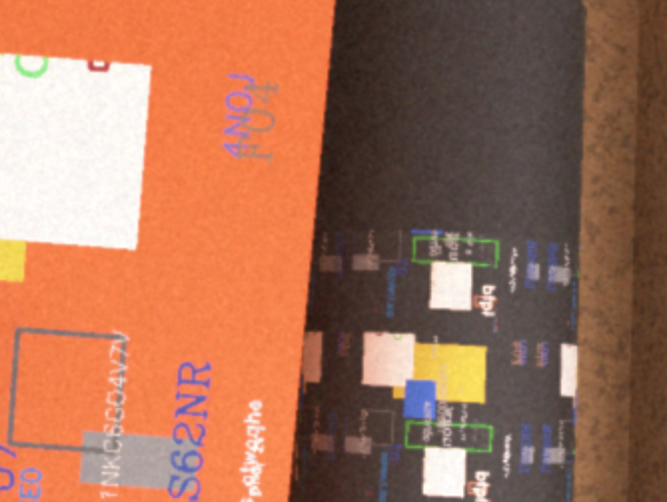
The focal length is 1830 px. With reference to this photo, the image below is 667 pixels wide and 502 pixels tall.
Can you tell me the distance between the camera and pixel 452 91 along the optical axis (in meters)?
0.56

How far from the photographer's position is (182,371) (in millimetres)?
499

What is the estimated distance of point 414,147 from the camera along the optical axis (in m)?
0.56

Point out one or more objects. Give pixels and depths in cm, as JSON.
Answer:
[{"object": "bottle", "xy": [442, 313], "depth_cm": 55.4}, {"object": "box", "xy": [18, 133], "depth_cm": 48.2}]

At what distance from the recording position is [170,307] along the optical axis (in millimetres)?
495

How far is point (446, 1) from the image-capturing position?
0.56 meters
